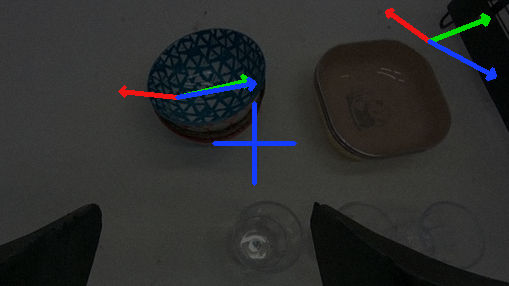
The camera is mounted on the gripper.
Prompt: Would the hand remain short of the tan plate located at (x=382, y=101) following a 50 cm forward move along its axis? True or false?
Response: false

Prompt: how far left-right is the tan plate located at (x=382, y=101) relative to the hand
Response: right by 20.7 cm

